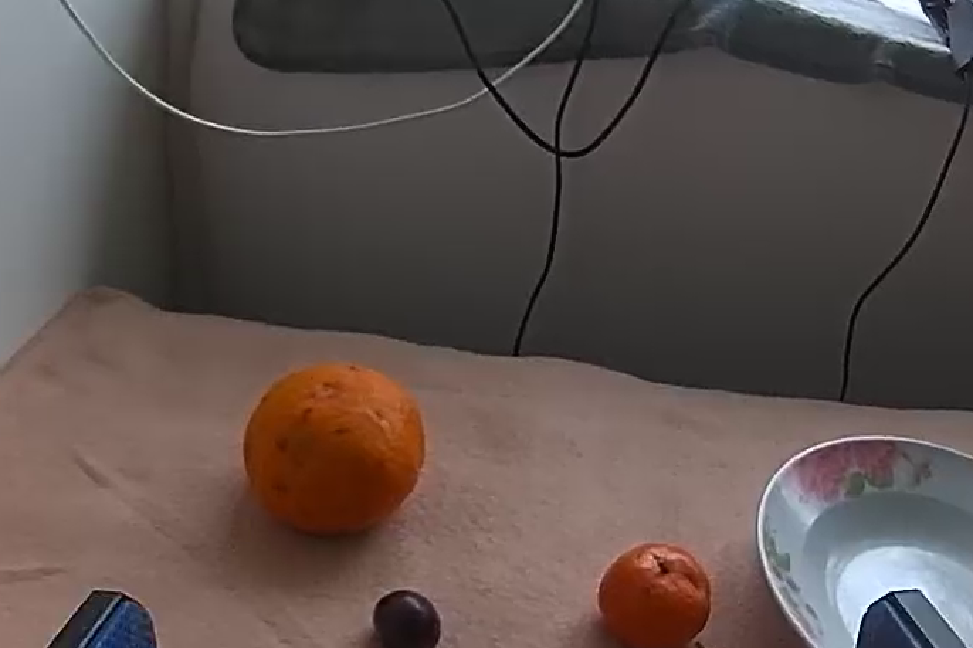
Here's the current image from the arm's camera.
Prompt: If the image were displayed upside down on a monitor, which of the small orange fruit at [653, 594] or the large orange at [329, 447] would a viewer see further up the screen?
Response: The small orange fruit.

Prompt: If this photo were rotated 180 degrees, which side would the small orange fruit at [653, 594] be on, left or right?
Response: Left.

